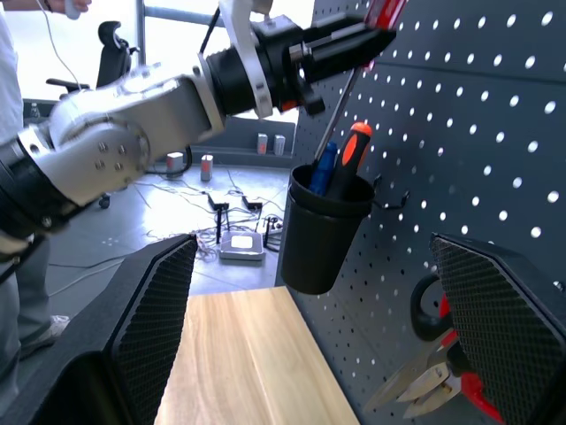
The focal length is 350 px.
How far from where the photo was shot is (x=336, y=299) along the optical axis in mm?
456

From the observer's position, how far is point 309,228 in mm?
309

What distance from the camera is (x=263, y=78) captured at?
224 mm

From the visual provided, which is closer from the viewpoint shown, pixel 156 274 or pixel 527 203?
pixel 156 274

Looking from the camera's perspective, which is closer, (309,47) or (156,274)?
(156,274)

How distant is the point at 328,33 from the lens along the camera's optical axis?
246mm

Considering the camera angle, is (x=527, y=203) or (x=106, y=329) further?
(x=527, y=203)

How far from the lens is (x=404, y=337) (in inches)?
12.80

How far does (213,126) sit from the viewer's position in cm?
24.1

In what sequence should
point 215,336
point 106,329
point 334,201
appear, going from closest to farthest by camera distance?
point 106,329
point 334,201
point 215,336

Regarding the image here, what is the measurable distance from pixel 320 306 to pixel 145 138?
1.196 feet

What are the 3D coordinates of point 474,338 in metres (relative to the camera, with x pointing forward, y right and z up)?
(0.084, 0.048, -0.030)

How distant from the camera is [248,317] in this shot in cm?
54.7

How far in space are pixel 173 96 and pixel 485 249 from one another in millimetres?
196

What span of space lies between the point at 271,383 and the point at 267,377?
1.1cm

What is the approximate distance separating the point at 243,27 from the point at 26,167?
15.7 cm

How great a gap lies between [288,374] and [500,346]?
425 millimetres

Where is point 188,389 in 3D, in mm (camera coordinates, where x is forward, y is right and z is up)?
(419, -107, -213)

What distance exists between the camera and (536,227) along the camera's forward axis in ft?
0.683

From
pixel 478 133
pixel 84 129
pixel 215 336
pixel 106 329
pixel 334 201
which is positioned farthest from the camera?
pixel 215 336

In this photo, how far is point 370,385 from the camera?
382 mm

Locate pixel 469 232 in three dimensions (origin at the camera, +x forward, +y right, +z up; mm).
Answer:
(254, 140, -14)

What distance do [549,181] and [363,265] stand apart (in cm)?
21.3
